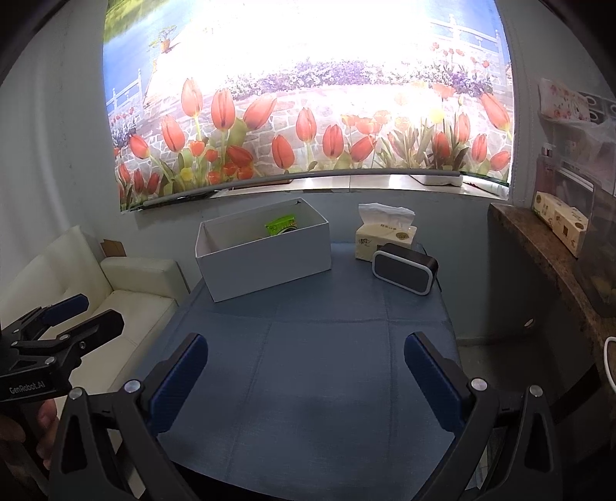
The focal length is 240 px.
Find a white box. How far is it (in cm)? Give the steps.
Location: (240, 259)
Edge pixels: (198, 265), (328, 227)
Size in pixels = sqrt((328 - 198)^2 + (265 - 227)^2) = 135 px
Actual size ≈ 28.4 cm
Distance from the camera = focal length * actual size / size in pixels = 240 * 28.4 / 135 = 50.5 cm
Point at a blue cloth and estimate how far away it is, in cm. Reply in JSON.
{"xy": [307, 402], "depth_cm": 30.1}
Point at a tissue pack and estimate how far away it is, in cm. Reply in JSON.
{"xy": [370, 237], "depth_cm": 52.7}
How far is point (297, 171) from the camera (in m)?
0.651
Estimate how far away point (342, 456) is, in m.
0.227
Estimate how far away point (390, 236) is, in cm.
50.8
